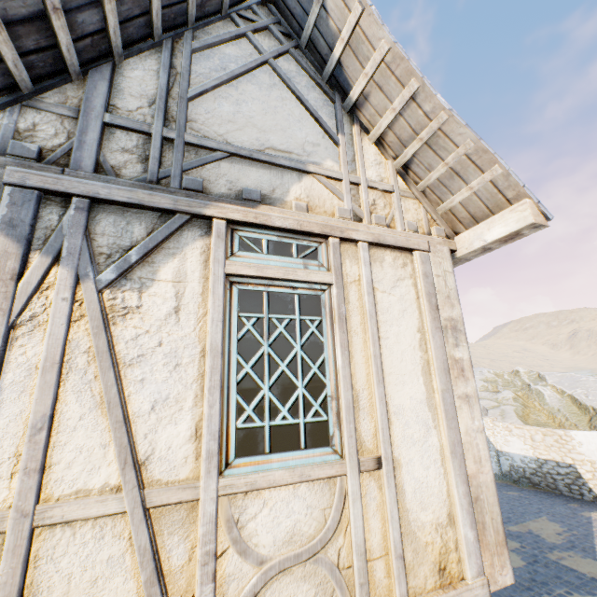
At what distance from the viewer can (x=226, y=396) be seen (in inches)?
79.2

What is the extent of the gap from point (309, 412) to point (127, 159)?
2.38 m

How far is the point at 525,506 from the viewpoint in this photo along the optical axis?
13.3 meters

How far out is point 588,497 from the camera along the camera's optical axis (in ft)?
45.0

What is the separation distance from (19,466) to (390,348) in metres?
2.53

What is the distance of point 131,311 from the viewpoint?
1940 mm

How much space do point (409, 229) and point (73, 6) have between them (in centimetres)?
319

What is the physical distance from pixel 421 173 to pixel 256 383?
9.43 feet

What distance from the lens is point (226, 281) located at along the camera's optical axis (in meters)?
2.23

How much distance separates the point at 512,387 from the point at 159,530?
1191 inches

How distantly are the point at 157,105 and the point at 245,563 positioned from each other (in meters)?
3.40

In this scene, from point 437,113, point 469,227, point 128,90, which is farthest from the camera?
point 469,227

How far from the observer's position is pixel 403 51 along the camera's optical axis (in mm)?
2787

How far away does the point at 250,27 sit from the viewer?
3.16m

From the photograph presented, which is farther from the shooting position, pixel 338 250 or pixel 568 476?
pixel 568 476

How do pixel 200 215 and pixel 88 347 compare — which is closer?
pixel 88 347

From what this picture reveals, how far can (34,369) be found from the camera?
5.51ft

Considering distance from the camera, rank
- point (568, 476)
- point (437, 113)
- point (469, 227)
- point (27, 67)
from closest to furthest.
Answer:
point (27, 67), point (437, 113), point (469, 227), point (568, 476)

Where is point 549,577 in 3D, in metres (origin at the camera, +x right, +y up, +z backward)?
(7.24, -8.04, -8.59)

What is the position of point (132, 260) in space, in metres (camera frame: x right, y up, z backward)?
(-1.11, 0.25, -2.00)

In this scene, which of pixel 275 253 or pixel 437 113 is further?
pixel 437 113

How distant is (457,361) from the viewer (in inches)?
113

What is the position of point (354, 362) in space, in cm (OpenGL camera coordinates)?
(45, -52, -244)
